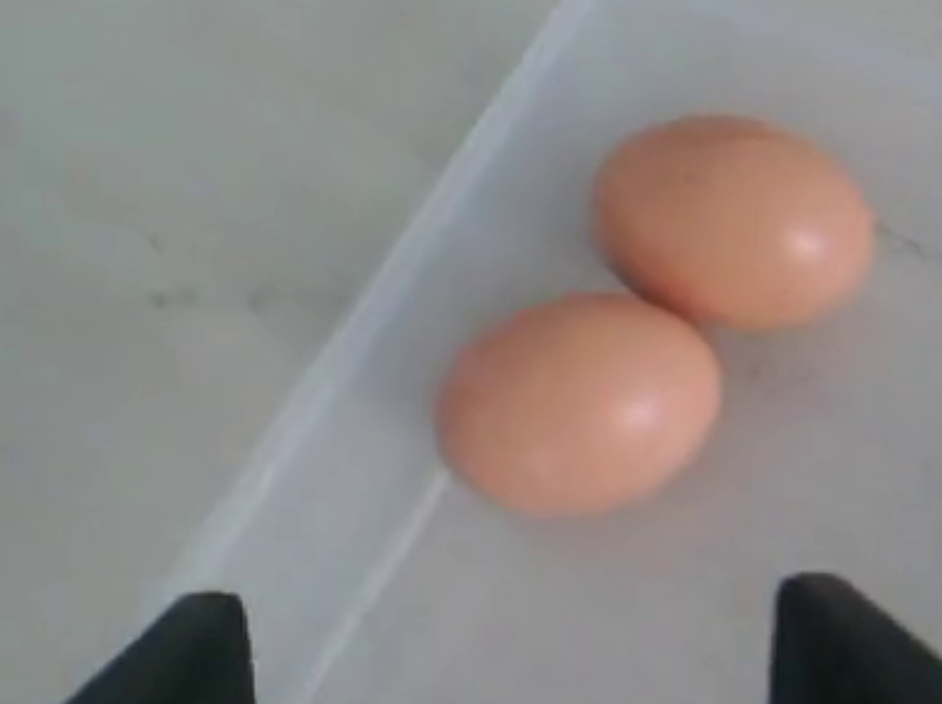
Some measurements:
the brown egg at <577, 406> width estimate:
5.5 centimetres.
